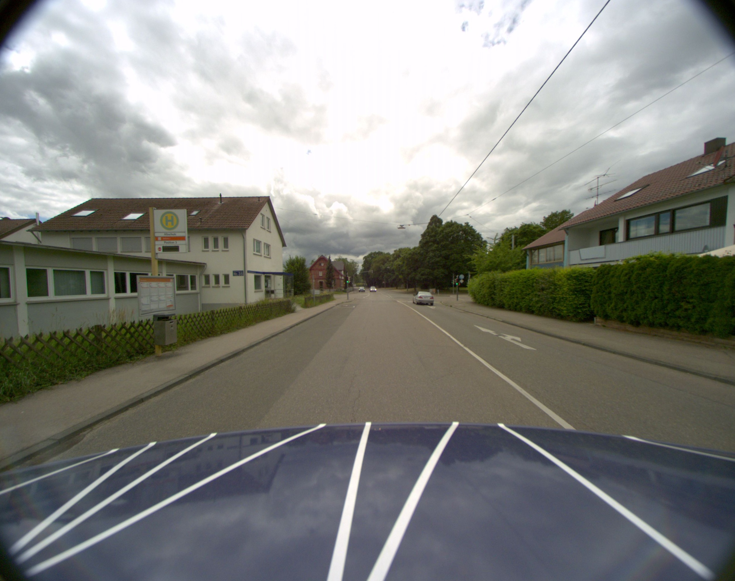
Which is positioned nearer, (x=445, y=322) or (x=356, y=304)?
(x=445, y=322)

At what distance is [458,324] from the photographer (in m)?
12.8

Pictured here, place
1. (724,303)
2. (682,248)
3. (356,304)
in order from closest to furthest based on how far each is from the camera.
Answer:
1. (724,303)
2. (682,248)
3. (356,304)

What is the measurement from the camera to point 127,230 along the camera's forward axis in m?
20.9

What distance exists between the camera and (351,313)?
56.4 ft

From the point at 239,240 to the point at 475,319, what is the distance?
62.8ft

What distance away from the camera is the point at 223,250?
71.0 feet

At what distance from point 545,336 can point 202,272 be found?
23945 mm

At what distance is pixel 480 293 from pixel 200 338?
869 inches

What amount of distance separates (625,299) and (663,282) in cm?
137

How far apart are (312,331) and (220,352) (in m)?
3.86

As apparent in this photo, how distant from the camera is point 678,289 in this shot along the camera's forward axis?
7.71 meters

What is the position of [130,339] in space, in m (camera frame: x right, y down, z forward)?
(-5.36, 1.04, 5.82)

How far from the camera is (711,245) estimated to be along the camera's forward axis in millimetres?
11967

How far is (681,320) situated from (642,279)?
166cm

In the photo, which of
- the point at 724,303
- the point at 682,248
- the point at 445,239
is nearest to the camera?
the point at 724,303

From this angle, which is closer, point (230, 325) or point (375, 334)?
point (375, 334)

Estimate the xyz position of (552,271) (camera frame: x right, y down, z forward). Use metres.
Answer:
(9.50, -1.13, 13.37)

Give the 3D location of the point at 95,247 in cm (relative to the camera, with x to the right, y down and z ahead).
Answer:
(-2299, -384, 2168)

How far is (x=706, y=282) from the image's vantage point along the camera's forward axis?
275 inches

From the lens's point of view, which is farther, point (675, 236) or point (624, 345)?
point (675, 236)

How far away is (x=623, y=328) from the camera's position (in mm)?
9623

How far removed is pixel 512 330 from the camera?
36.7 feet
